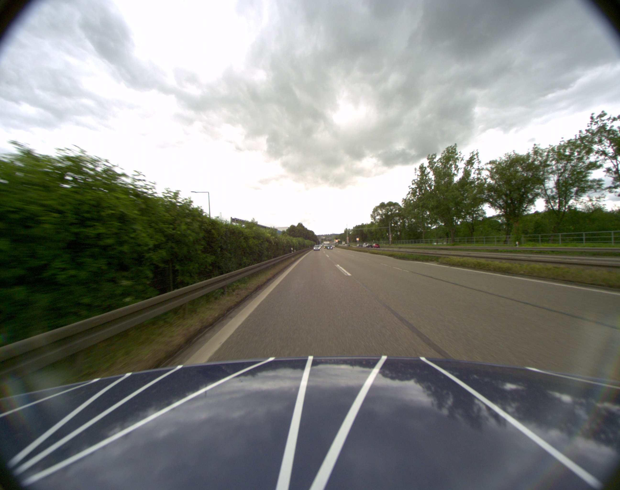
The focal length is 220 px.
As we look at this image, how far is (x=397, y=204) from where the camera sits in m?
69.8

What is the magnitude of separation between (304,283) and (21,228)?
8090 mm

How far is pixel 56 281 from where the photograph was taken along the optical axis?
2600 mm

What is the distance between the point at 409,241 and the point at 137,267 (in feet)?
247

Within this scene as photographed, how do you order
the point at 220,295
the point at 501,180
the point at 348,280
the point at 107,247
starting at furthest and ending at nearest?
the point at 501,180, the point at 348,280, the point at 220,295, the point at 107,247

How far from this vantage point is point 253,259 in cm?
1197

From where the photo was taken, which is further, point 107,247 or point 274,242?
point 274,242

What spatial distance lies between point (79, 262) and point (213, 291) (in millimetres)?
2793

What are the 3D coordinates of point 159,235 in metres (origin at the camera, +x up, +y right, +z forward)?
(0.25, -3.25, 4.66)

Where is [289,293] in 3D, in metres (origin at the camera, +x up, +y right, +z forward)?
(-1.63, -0.77, 7.70)

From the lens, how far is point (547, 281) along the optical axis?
8301mm

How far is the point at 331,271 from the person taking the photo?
1340 centimetres

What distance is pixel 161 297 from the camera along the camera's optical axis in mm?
5192

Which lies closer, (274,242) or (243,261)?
(243,261)

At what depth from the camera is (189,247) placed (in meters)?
5.08

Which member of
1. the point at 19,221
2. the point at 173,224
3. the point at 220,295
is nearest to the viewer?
the point at 19,221

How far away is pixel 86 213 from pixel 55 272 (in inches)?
33.8

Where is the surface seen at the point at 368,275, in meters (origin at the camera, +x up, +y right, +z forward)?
(-1.49, 2.98, 11.35)

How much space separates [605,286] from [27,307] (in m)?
13.1

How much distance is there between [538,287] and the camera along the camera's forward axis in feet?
25.6

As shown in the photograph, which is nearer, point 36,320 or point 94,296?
point 36,320

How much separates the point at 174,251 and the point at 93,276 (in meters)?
2.06

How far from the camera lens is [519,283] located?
856cm
